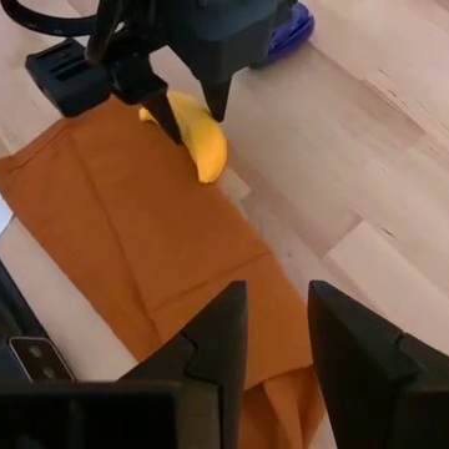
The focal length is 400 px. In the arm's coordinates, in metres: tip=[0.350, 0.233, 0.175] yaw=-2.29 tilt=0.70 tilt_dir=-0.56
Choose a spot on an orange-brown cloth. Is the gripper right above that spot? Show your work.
Orange-brown cloth: at (150, 241)
Where the gripper would land: (295, 338)
Gap right in the picture ≈ -0.113 m
Gap up in the picture ≈ 0.076 m
Picture right, in the arm's axes = (cos(yaw), sin(yaw)) = (cos(-2.29), sin(-2.29)) = (-0.659, -0.752)
Picture up, in the arm's axes = (-sin(yaw), cos(yaw)) = (0.752, -0.659)
Move = gap right * picture right + gap up * picture up = -0.113 * (-0.659, -0.752) + 0.076 * (0.752, -0.659) = (0.132, 0.035) m
New position = tip + move = (0.350, 0.233) + (0.132, 0.035) = (0.482, 0.268) m
Distance to move = sqrt(0.132^2 + 0.035^2) = 0.137 m
Lined up (within 0.02 m)? 0.137 >= 0.02, so no
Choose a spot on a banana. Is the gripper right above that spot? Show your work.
Banana: at (202, 132)
Where the gripper would land: (295, 338)
Gap right in the picture ≈ -0.070 m
Gap up in the picture ≈ 0.162 m
Picture right, in the arm's axes = (cos(yaw), sin(yaw)) = (cos(-2.29), sin(-2.29)) = (-0.659, -0.752)
Picture up, in the arm's axes = (-sin(yaw), cos(yaw)) = (0.752, -0.659)
Move = gap right * picture right + gap up * picture up = -0.070 * (-0.659, -0.752) + 0.162 * (0.752, -0.659) = (0.168, -0.054) m
New position = tip + move = (0.350, 0.233) + (0.168, -0.054) = (0.518, 0.179) m
Distance to move = sqrt(0.168^2 + (-0.054)^2) = 0.176 m
Lined up (within 0.02 m)? 0.176 >= 0.02, so no
